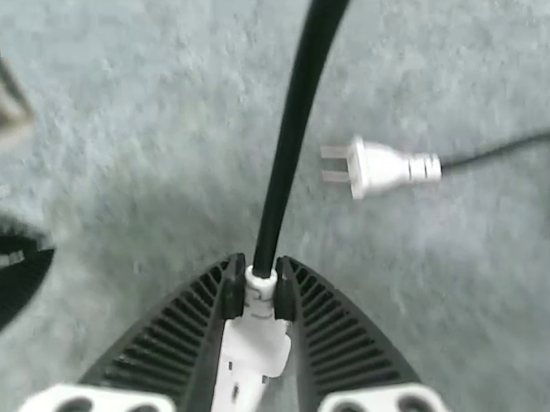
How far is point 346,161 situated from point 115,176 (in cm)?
10.9

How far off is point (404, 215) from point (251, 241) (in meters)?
0.07

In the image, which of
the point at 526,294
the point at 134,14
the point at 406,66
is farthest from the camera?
the point at 134,14

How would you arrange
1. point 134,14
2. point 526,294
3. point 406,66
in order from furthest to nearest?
point 134,14 → point 406,66 → point 526,294

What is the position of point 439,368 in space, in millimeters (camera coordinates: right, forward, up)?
(66, 162, -65)

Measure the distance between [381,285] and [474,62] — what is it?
112 millimetres

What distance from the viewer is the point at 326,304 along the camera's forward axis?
104 mm

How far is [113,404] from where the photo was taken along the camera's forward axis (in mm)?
73

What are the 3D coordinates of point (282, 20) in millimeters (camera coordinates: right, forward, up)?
(4, 206, 94)

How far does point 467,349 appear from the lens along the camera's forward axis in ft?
0.53

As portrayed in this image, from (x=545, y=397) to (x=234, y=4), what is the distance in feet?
0.74

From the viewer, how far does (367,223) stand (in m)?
0.18

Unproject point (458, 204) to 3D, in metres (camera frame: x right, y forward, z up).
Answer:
(0.079, 0.174, 0.001)

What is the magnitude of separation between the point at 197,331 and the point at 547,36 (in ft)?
0.66

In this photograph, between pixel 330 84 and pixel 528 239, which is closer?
pixel 528 239

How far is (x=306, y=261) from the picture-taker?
0.18 metres

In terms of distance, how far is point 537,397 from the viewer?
0.513ft

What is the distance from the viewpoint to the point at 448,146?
18.0cm

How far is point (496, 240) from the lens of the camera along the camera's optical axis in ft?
0.56

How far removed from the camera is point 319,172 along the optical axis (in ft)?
0.61

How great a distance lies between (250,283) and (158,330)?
0.115 ft

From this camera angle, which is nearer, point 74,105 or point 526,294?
point 526,294
